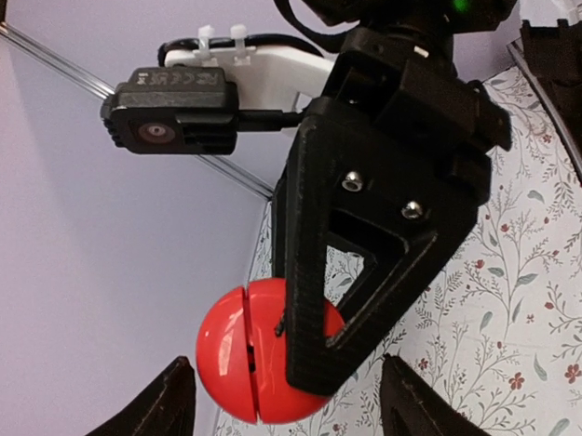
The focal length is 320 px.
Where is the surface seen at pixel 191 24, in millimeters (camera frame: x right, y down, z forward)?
(-196, -383, 528)

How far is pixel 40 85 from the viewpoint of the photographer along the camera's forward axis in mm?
567

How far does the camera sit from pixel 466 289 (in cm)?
34.9

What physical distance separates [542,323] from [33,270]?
803 millimetres

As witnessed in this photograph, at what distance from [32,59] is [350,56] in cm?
90.6

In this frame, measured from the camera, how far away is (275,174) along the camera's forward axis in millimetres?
876

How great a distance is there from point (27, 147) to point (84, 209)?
20.3 cm

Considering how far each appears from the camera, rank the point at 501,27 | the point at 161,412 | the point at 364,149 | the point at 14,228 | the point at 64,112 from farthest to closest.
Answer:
the point at 64,112 → the point at 14,228 → the point at 501,27 → the point at 364,149 → the point at 161,412

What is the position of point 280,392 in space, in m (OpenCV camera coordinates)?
(-0.003, 0.052, 0.084)

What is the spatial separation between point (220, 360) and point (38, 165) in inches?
27.89

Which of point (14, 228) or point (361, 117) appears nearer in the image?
point (361, 117)

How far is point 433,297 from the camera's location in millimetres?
381

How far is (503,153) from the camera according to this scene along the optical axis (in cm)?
38.2

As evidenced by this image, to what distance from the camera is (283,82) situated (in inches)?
4.64

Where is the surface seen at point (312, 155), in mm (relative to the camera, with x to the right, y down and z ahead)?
(6, -18, 90)

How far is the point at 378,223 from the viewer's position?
101mm

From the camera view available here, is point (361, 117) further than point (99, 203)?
No

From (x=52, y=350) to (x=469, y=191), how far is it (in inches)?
26.82

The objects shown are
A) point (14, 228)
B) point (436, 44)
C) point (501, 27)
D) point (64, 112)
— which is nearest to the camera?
point (436, 44)

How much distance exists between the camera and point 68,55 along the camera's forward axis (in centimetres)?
59.8

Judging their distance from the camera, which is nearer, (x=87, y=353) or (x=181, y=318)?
(x=87, y=353)

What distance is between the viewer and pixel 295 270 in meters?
0.09

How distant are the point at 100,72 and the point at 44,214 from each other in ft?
1.25
